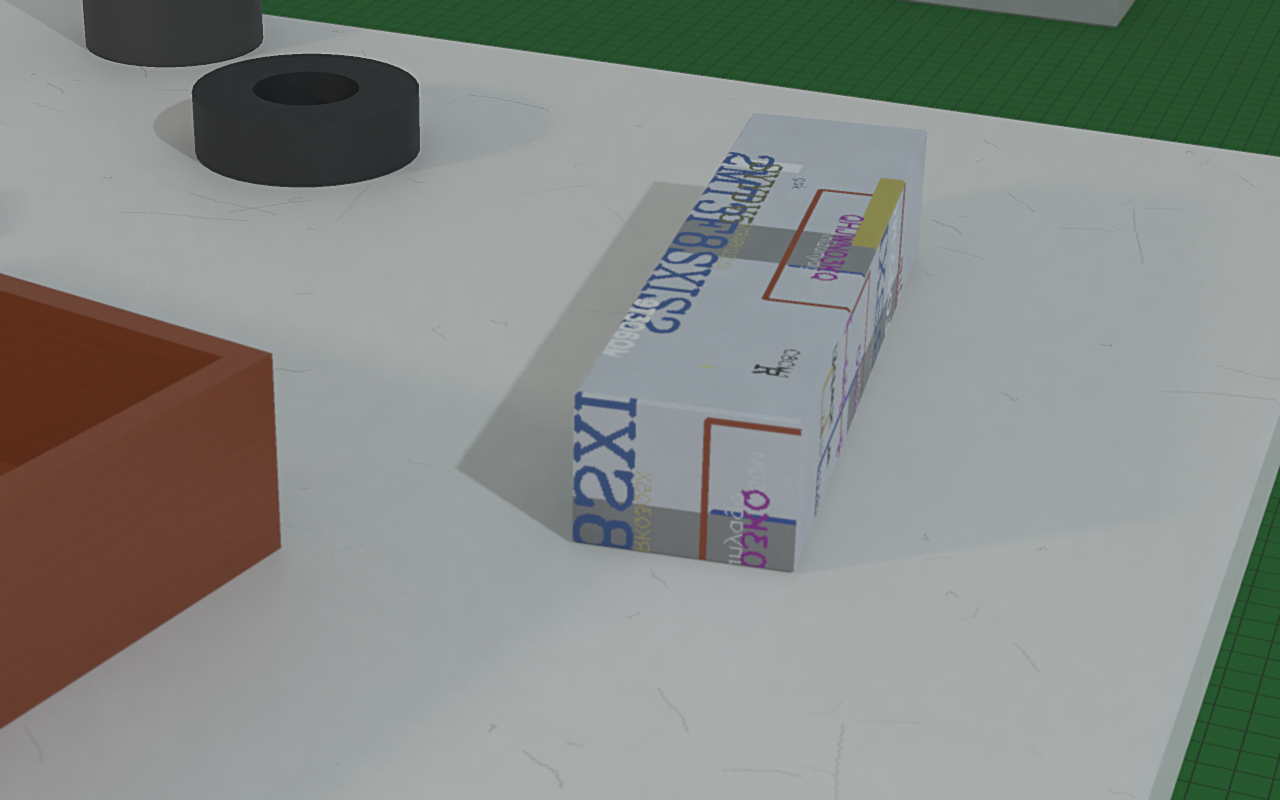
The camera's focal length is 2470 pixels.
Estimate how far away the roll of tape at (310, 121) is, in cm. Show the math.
Physical span ≈ 6.7 cm
Edge pixels: (193, 121), (419, 121)
Span in pixels = 419 - 193 = 226 px
Depth = focal length * physical span / span in pixels = 2470 * 6.7 / 226 = 73.2 cm
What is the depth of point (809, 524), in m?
0.539
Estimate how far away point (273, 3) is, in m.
3.441
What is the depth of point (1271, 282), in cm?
67.6
